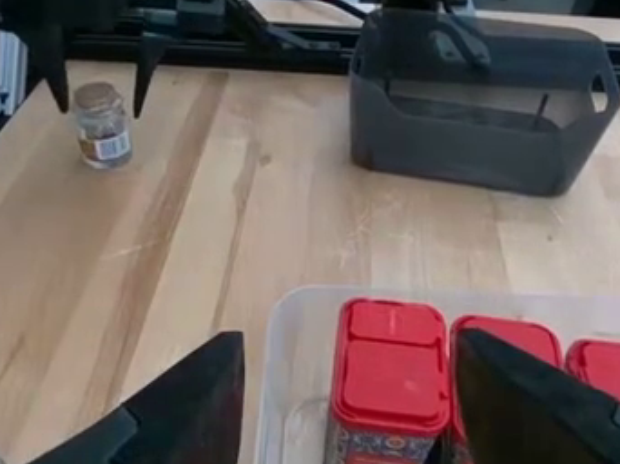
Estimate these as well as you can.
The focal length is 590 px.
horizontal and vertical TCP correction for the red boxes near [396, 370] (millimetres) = 33 to the right; 75 down
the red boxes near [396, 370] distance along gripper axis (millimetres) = 114
